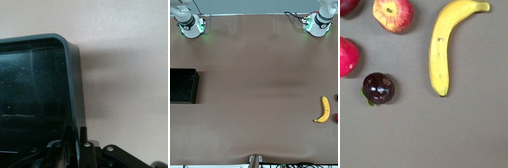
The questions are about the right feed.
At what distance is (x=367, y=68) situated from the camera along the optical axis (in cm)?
61.2

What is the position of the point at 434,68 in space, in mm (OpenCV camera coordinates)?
(20, -27, 558)

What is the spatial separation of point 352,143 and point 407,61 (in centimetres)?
20.5

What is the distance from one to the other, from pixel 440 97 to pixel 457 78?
0.05m

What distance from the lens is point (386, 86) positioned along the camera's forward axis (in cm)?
56.3

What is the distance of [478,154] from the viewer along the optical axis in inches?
23.43

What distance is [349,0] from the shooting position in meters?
0.56

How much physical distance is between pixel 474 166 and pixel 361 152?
23.4cm

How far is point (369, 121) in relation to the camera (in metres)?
0.62

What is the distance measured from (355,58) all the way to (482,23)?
0.25 m

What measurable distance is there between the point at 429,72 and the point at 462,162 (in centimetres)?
19.4

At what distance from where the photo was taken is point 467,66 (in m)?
0.59

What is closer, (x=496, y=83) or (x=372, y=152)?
(x=496, y=83)

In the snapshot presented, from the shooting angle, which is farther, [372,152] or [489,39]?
[372,152]

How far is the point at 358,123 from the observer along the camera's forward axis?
621mm

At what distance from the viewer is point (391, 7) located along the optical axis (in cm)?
53.4

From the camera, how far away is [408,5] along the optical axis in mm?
542

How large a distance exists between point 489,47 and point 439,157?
0.24 meters

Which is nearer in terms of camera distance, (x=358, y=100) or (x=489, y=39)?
(x=489, y=39)

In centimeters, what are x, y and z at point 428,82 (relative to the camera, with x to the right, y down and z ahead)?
(0.9, -0.1, 59.9)

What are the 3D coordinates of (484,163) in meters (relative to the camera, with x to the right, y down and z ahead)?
(0.122, 0.160, 0.595)
